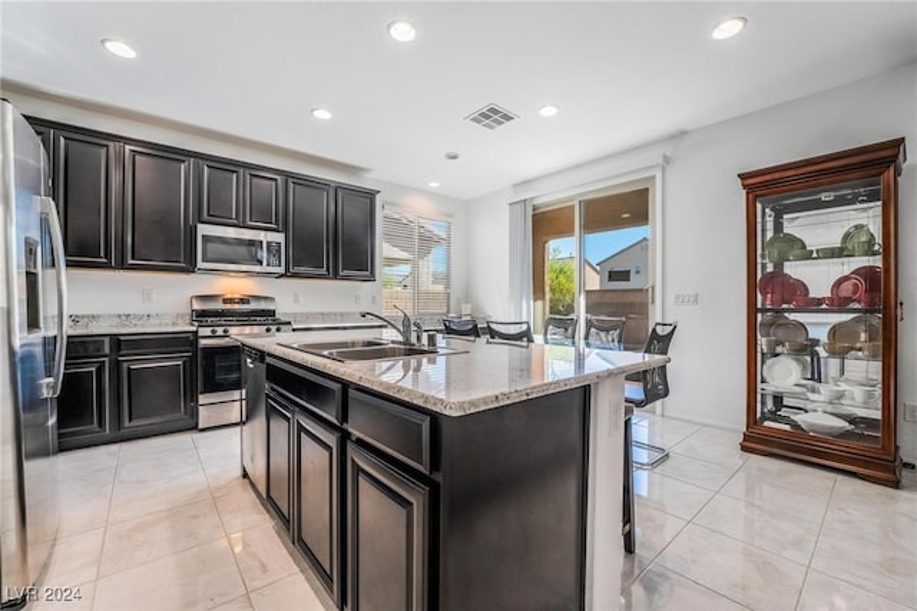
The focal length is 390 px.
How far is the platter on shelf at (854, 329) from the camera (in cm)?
268.6
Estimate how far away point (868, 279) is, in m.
2.607
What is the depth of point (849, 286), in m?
2.721
